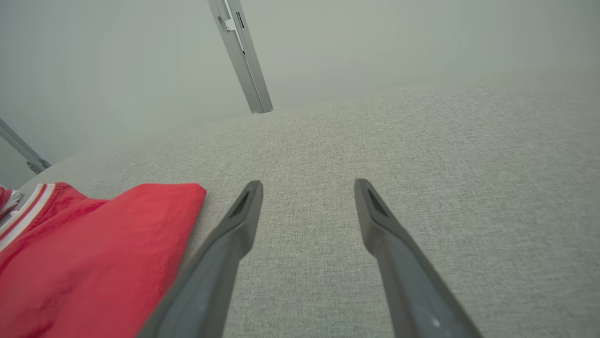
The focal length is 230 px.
camera depth of pixel 550,181: 17.2 cm
lens-to-pixel 245,219 distance: 8.5 cm
farther object (pixel 420,157 | pixel 513,81): pixel 513,81
pixel 535,75 distance from viewpoint: 31.0 cm
distance from camera to pixel 245,111: 73.3 cm
pixel 536,242 distance from lens: 14.3 cm
pixel 513,81 to pixel 535,75 dist: 4.3 cm
